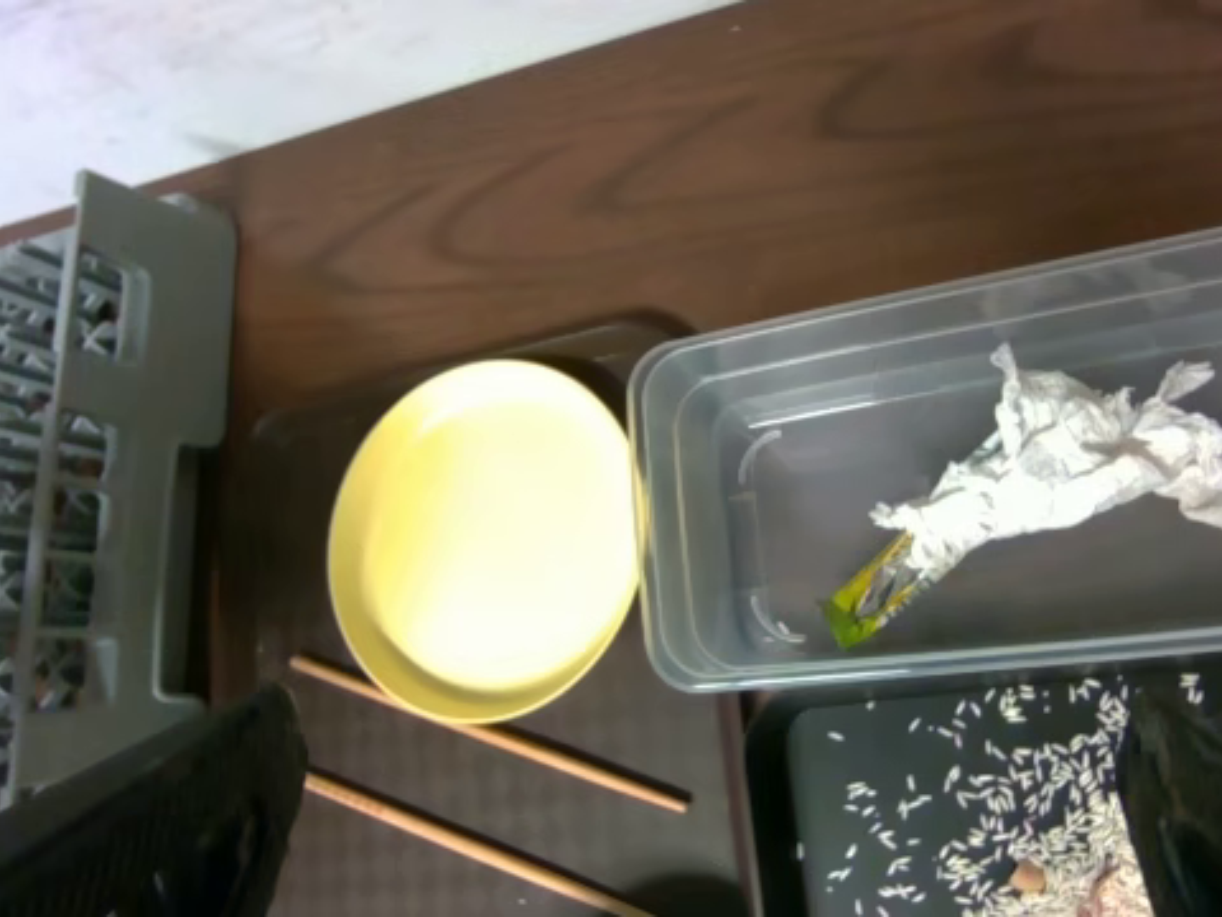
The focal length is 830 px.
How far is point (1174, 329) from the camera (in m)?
0.34
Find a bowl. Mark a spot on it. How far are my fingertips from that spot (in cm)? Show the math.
Where the fingertips would meet: pixel (698, 758), depth ≈ 9.5 cm
Bowl: pixel (484, 556), depth ≈ 43.9 cm
Forward = object depth − fingertip depth = 43.9 − 9.5 = 34.4 cm
Right of the fingertips ≈ -11.4 cm
Down from the fingertips ≈ 1.9 cm
Total distance = √(forward² + right² + down²) = √(34.4² + (-11.4)² + 1.9²) = 36.3 cm
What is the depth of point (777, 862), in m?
0.36
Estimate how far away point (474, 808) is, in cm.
41.3
